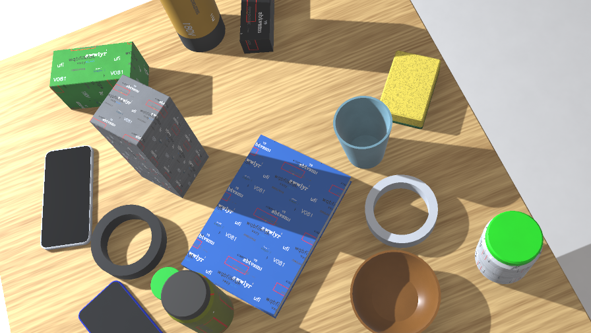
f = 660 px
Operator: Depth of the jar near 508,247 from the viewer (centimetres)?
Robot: Approx. 78.6 cm.
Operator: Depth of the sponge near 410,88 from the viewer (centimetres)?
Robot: Approx. 96.7 cm.
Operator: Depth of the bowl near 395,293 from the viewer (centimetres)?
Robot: Approx. 88.3 cm.
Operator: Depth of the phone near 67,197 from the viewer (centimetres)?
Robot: Approx. 100.1 cm.
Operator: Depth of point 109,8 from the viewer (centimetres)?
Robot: Approx. 225.9 cm.
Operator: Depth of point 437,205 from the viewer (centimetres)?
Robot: Approx. 92.5 cm.
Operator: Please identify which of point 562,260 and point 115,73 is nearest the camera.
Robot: Point 115,73.
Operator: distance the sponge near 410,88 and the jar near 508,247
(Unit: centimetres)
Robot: Approx. 29.1 cm.
